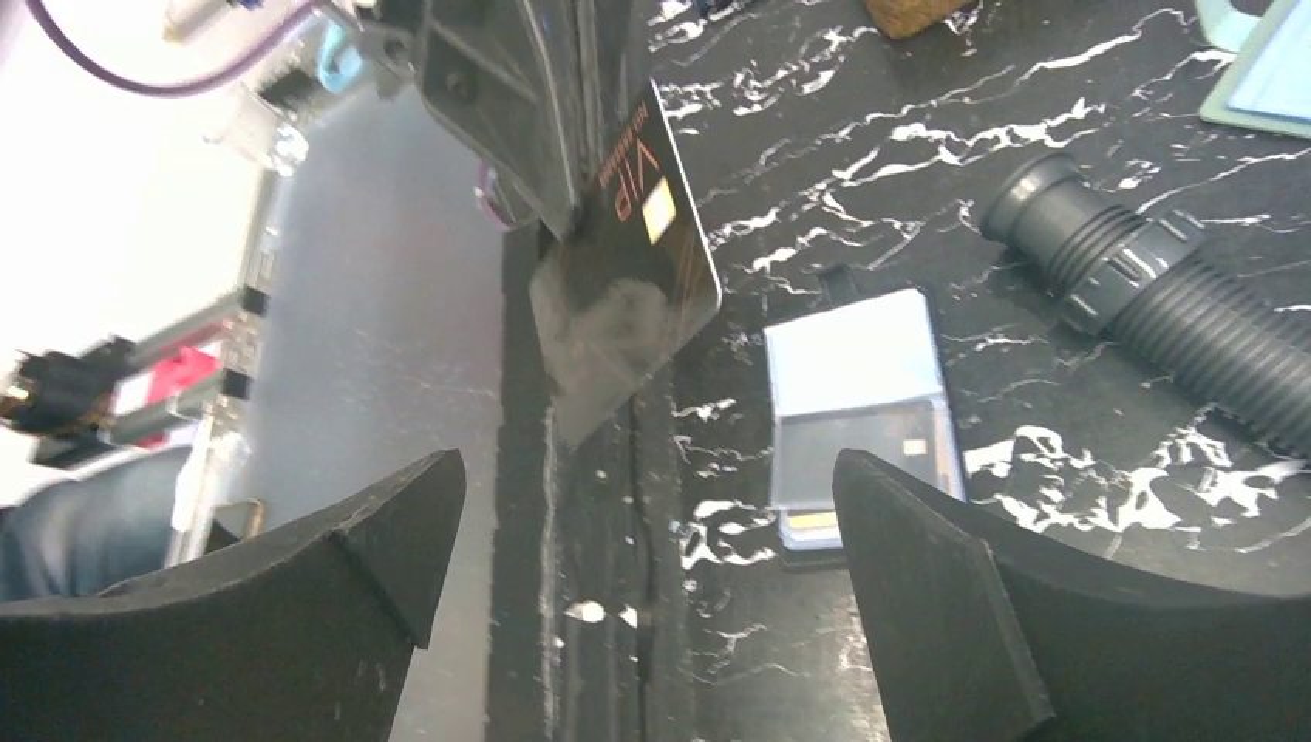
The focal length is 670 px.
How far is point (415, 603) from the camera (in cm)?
11.8
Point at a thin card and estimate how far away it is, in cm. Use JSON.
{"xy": [625, 294], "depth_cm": 15.2}
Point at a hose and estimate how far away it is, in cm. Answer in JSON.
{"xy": [1140, 289], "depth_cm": 28.5}
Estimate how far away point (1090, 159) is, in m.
0.37
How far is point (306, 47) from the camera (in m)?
0.87
